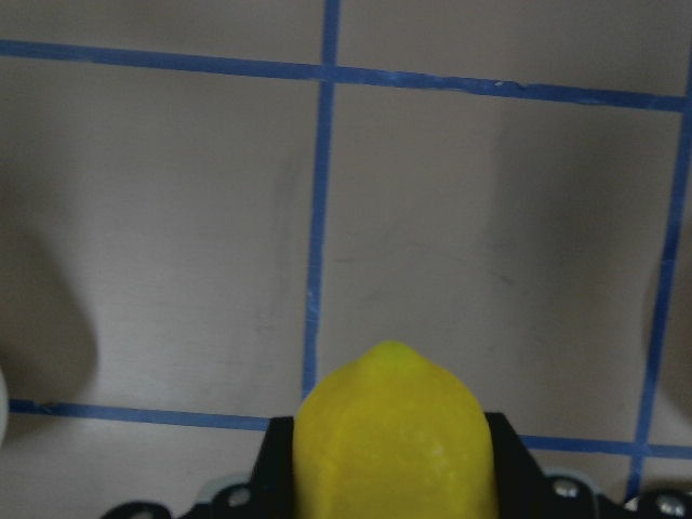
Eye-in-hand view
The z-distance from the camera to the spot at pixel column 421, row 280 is 34 cm.
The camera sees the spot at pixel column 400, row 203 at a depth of 33 cm.
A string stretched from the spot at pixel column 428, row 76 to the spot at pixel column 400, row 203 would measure 8 cm.
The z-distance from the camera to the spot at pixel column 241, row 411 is 35 cm.
